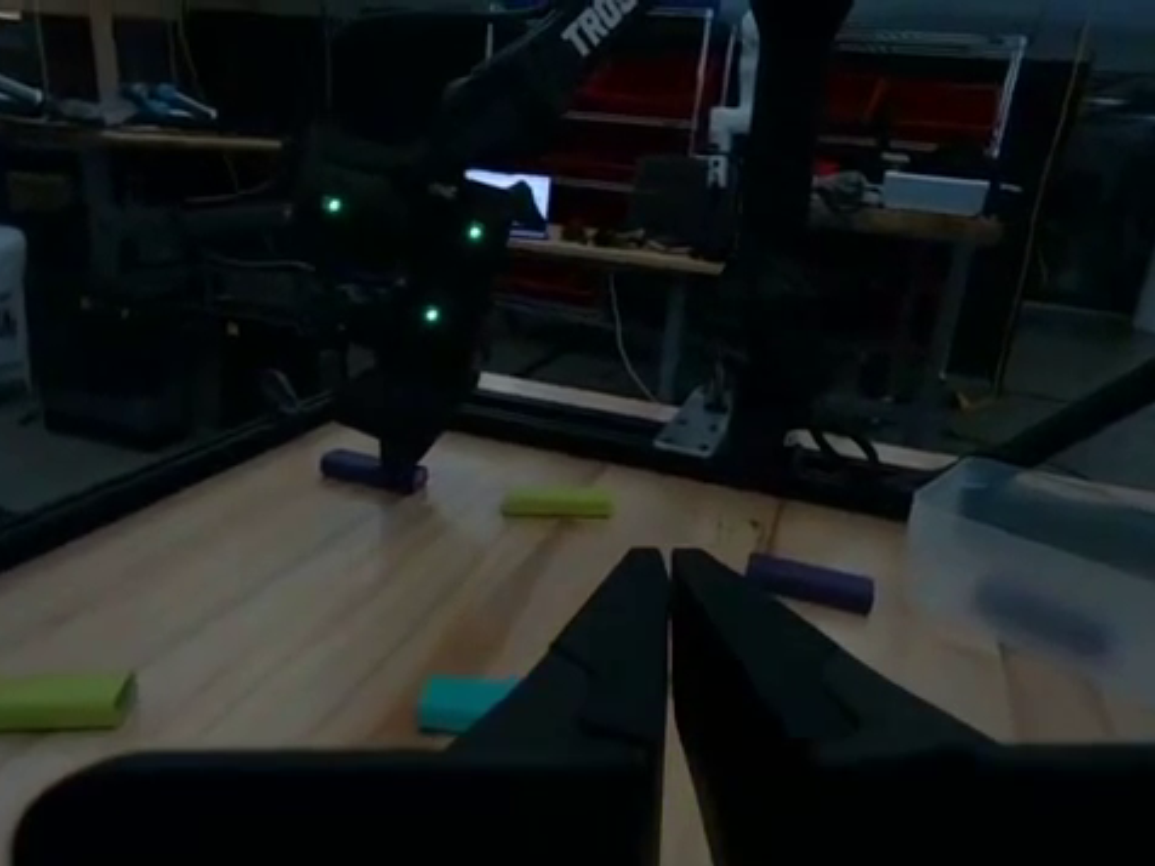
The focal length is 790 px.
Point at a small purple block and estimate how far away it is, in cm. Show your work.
Position in the image: (826, 585)
Edges: (749, 569), (872, 597)
Span in pixels = √((872 - 749)² + (597 - 569)²) = 126 px
True span ≈ 7.4 cm
Depth = focal length · true span / span in pixels = 790 · 7.4 / 126 = 46.4 cm
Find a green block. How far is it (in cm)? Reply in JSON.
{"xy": [57, 702], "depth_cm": 32.2}
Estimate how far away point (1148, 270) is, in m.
4.353
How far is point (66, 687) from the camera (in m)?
0.328
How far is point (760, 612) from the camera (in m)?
0.081
